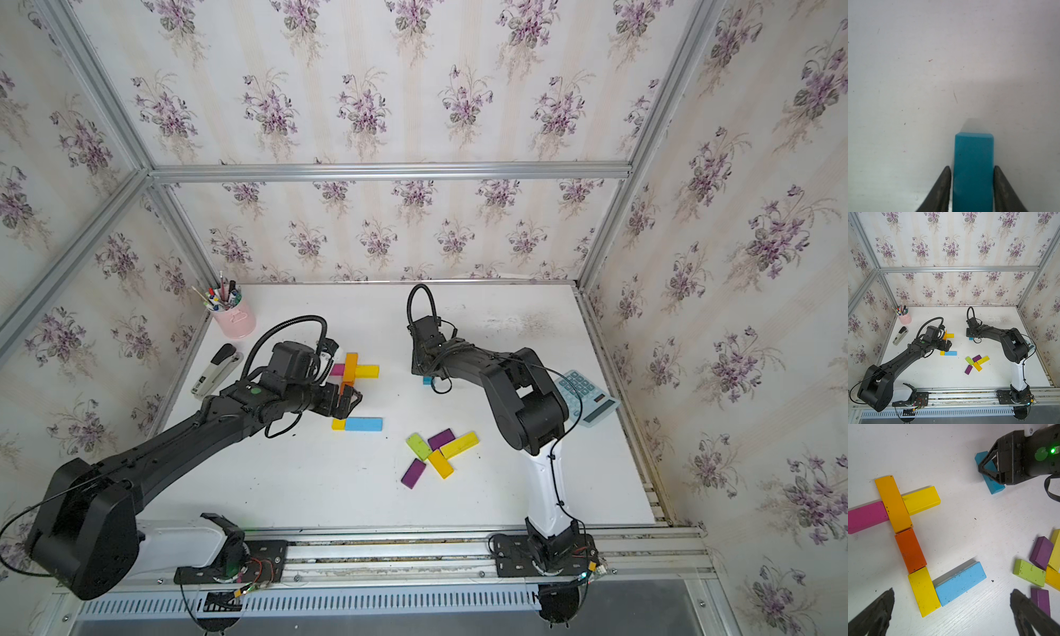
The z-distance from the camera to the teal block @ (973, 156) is 83 millimeters.
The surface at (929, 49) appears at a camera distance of 115 millimeters.
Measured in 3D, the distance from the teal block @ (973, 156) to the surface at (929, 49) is 95 millimeters.
